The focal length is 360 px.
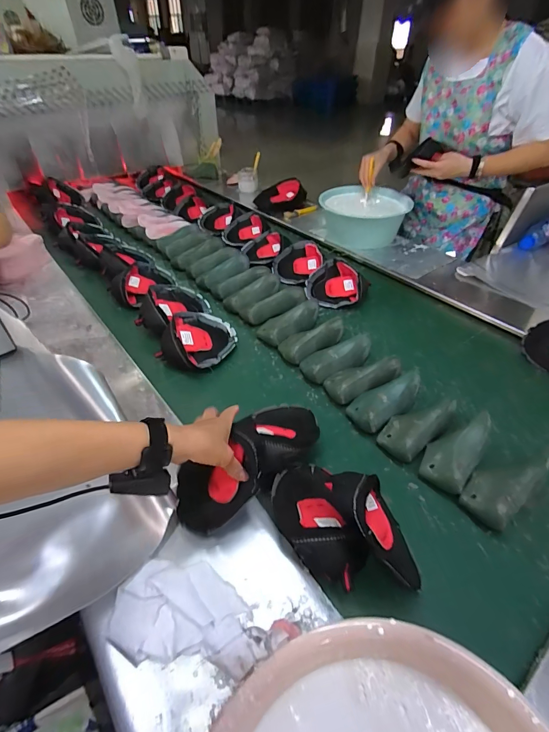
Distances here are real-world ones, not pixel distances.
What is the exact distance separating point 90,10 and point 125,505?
265.1 cm

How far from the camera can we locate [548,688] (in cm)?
40.3

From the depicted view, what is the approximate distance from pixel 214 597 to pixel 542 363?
850 mm

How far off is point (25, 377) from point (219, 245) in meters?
0.706

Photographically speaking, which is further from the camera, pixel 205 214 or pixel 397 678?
pixel 205 214

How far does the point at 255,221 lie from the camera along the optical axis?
137.5cm

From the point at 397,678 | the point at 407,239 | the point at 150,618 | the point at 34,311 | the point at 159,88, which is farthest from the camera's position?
the point at 159,88

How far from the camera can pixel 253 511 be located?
0.544 meters

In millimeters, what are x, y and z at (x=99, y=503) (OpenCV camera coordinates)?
(-263, 206, 547)

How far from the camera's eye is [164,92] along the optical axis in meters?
1.705

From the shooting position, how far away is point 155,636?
416mm

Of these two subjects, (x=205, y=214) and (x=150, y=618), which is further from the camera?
(x=205, y=214)

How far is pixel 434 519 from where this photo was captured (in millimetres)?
572

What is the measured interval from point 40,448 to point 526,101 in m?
1.419

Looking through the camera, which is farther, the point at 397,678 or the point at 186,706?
the point at 186,706

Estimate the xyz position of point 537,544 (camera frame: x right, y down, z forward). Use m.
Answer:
(0.393, 0.266, 0.544)

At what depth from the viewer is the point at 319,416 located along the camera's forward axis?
0.726m

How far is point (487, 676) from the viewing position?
309 mm

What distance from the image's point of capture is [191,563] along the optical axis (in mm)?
489

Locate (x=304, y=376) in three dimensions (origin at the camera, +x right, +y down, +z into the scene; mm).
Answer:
(66, 22, 807)

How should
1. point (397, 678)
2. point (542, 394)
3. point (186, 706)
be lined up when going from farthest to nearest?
point (542, 394), point (186, 706), point (397, 678)

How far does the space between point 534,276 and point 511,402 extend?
62.6 centimetres

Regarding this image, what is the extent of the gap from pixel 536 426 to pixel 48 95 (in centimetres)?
198.4
